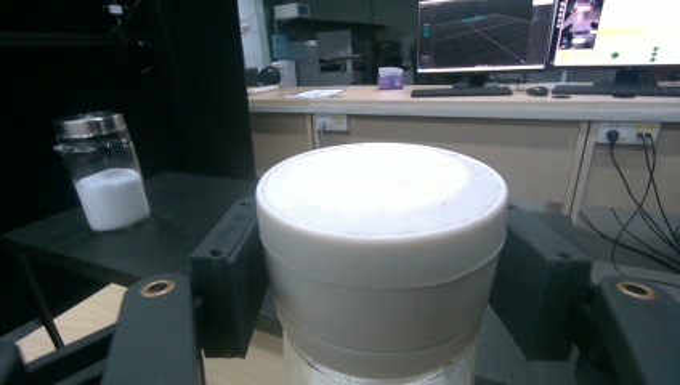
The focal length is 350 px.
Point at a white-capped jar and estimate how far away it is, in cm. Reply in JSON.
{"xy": [380, 241], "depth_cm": 6.0}
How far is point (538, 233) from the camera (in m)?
0.078
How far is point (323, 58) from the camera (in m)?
3.719
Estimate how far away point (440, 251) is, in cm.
6.1
